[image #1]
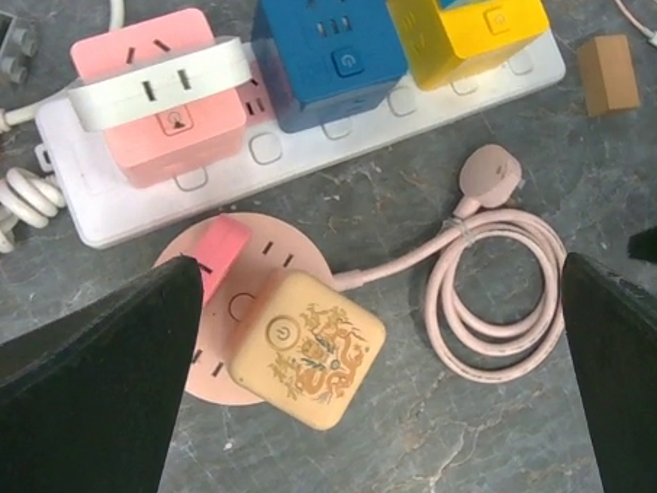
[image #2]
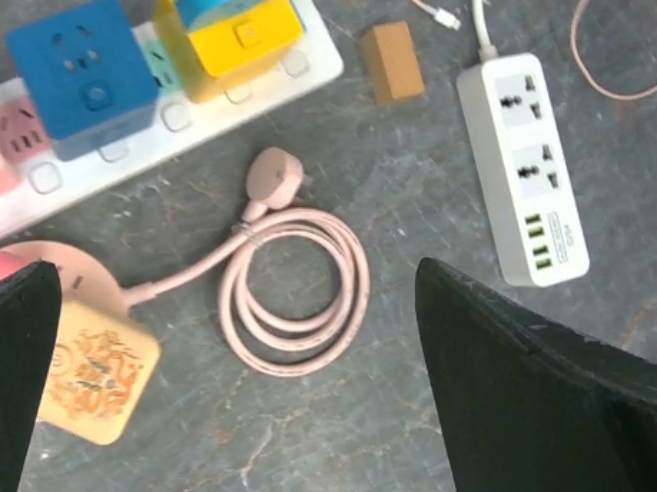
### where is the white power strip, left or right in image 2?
right

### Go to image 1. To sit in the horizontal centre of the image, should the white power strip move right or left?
right

